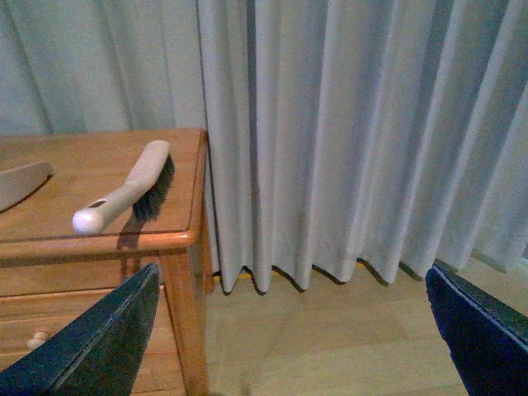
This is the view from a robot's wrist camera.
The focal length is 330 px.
To reach the wooden nightstand, the hand has to go left.
Measured left/right from the fingertips, the brush located at x=143, y=190 sits 15.2 cm left.
The remaining forward travel before the fingers are even with the brush located at x=143, y=190 is 26.9 cm.
